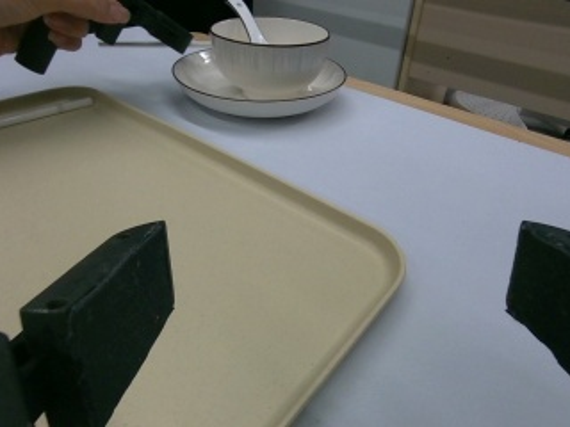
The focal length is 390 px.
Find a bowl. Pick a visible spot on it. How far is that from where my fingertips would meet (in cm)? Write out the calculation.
Where the fingertips would meet: pixel (336, 235), depth ≈ 11.2 cm
Bowl: pixel (273, 68), depth ≈ 34.4 cm
Ahead = object depth - fingertip depth = 34.4 - 11.2 = 23.2 cm
Right of the fingertips ≈ -3.8 cm
Down from the fingertips ≈ -13.5 cm
Total distance = √(ahead² + right² + down²) = √(23.2² + (-3.8)² + (-13.5)²) = 27.1 cm
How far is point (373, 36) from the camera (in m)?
1.466
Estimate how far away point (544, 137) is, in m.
0.431
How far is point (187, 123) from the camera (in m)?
0.362
